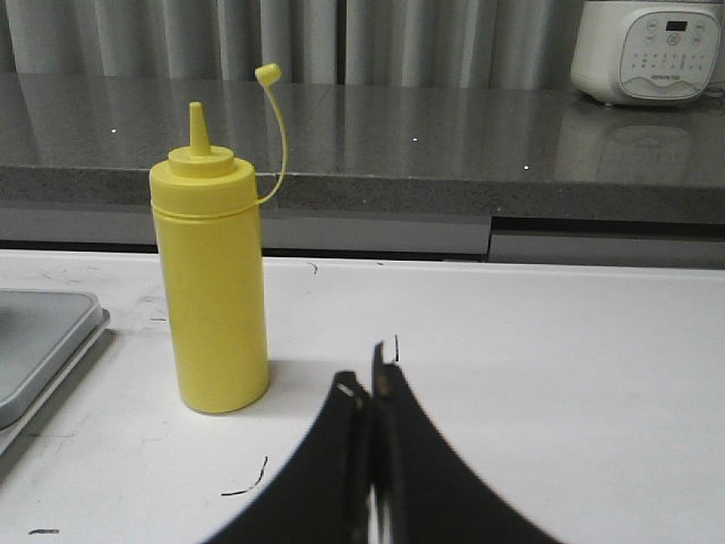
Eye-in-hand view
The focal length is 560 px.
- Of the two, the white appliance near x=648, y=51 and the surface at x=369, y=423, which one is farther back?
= white appliance near x=648, y=51
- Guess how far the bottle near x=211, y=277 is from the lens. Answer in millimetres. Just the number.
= 337
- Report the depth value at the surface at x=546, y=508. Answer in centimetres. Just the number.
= 32.0
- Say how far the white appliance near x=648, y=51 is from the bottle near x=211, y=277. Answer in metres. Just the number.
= 0.737
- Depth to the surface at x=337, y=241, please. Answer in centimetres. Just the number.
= 60.7
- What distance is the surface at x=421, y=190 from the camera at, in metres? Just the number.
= 0.563
